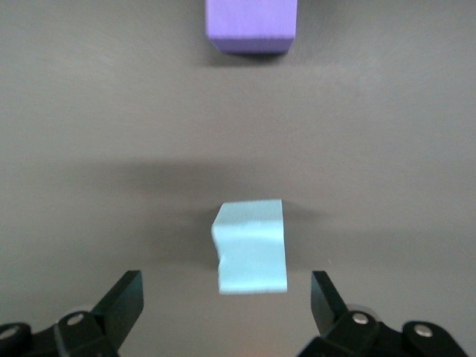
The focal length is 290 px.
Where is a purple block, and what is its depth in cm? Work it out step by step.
Pixel: (242, 26)
Endpoints: (207, 26), (295, 26)
Size in the image = 295 - 207 = 88 px
Physical size ~ 6.1 cm
Distance = focal length * physical size / size in the image = 290 * 6.1 / 88 = 20.1 cm
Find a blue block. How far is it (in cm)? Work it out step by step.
Pixel: (247, 228)
Endpoints: (217, 249), (283, 245)
Size in the image = sqrt((283 - 217)**2 + (249 - 245)**2) = 66 px
Physical size ~ 5.4 cm
Distance = focal length * physical size / size in the image = 290 * 5.4 / 66 = 23.7 cm
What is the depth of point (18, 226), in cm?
32.0
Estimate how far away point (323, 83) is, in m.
0.259
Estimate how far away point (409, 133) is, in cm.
26.4
